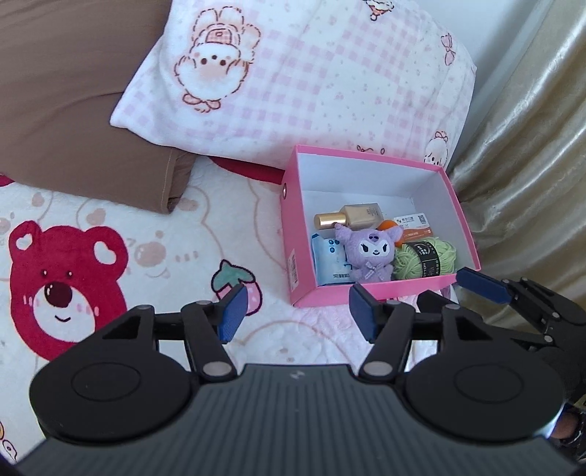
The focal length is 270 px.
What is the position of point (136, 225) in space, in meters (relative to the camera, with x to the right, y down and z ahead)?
(-0.236, 0.001, 0.358)

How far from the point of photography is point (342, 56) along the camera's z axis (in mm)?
363

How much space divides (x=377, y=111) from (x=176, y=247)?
1.290 feet

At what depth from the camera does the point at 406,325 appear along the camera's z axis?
8.1 cm

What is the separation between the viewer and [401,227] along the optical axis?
1.313 feet

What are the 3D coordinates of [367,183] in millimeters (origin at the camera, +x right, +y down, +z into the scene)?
(129, -74, 473)

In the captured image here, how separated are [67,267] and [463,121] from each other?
814 millimetres

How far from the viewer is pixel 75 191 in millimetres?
328

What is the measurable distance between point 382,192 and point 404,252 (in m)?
0.152

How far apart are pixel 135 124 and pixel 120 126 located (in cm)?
2.4

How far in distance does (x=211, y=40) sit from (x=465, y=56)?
0.519 metres

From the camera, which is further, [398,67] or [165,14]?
[398,67]

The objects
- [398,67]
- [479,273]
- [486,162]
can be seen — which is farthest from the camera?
[486,162]

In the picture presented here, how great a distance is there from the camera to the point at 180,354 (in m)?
0.293

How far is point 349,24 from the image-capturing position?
0.333 metres

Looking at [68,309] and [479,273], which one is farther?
[68,309]

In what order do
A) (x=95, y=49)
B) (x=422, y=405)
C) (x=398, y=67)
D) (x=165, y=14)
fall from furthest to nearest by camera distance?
(x=398, y=67), (x=165, y=14), (x=95, y=49), (x=422, y=405)

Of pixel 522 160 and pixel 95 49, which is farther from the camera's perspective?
pixel 522 160

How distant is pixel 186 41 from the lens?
10.46 inches

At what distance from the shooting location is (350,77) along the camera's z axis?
38.7 centimetres

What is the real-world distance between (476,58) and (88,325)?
1064mm

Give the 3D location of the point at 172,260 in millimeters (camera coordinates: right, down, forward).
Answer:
(-172, 49, 354)

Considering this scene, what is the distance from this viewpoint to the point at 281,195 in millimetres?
431
